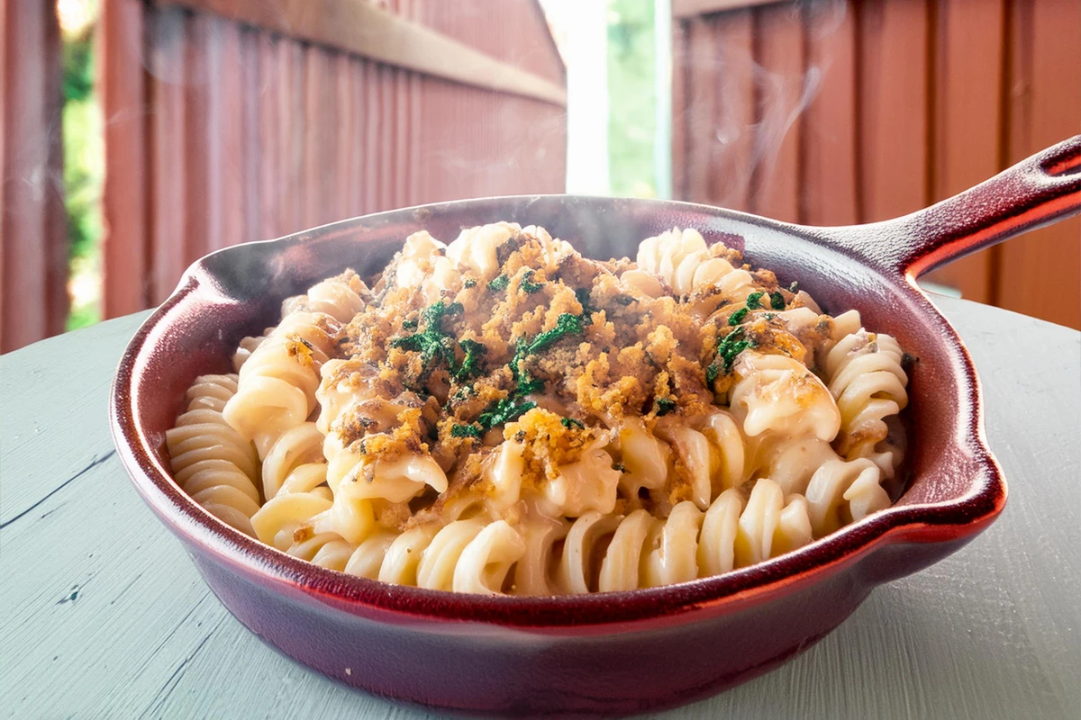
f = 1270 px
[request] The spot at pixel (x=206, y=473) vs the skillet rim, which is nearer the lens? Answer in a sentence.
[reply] The skillet rim is in front.
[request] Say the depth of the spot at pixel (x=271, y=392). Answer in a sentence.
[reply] Its depth is about 33.1 cm.
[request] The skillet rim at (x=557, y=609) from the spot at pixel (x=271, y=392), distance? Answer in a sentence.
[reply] It's about 12.4 cm.
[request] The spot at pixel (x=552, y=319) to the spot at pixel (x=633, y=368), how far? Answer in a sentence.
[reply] They're about 2.5 cm apart.
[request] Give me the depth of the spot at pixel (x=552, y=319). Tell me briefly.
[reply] Somewhere near 33.2 cm.
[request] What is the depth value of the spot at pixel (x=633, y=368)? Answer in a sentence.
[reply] I'd estimate 32.5 cm.
